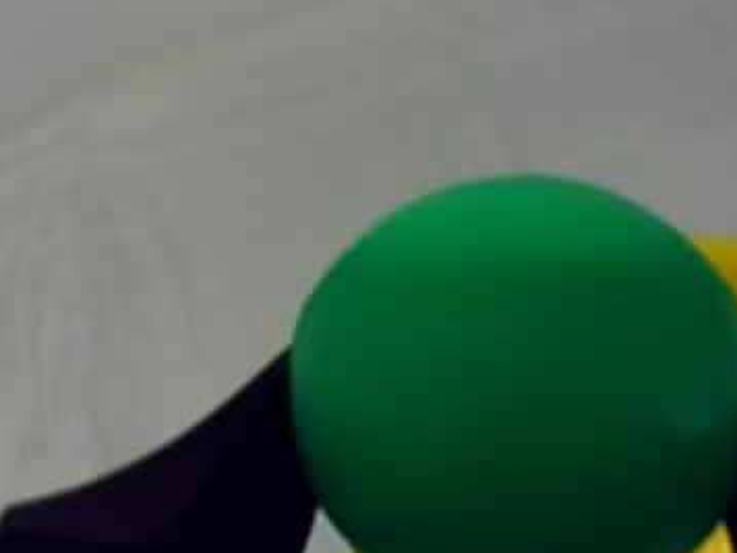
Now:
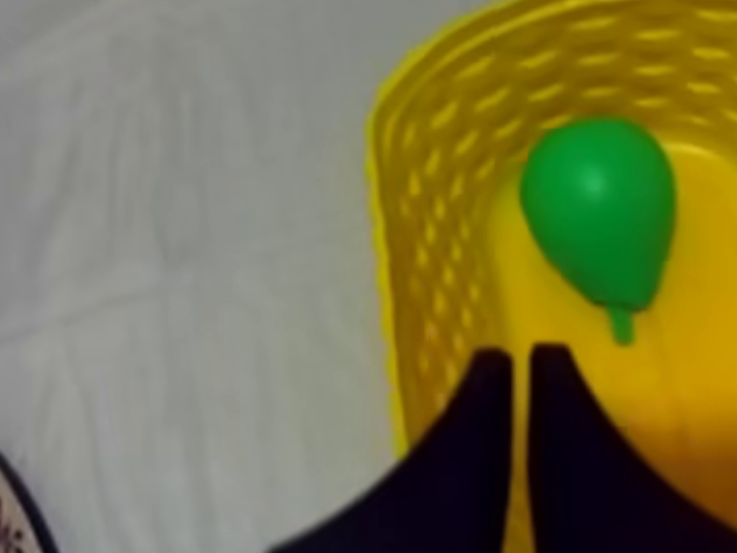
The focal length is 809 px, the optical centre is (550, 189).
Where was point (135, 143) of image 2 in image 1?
[53, 318]
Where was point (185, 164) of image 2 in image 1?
[110, 352]
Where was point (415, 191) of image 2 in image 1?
hidden
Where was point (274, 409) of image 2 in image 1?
out of view
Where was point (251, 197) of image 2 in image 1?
[186, 401]
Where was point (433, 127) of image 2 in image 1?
hidden
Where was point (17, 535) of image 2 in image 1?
out of view
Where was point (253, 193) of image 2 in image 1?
[188, 396]
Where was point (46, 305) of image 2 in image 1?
out of view
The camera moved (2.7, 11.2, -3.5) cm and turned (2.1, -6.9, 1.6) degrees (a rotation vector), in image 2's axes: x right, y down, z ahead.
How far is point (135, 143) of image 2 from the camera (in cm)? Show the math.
Match in image 1: (53, 318)
Lens distortion: too large to triangulate
Depth ≈ 41.3 cm
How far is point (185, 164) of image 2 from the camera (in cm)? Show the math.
Match in image 1: (110, 352)
Lens distortion: too large to triangulate
Depth ≈ 40.3 cm
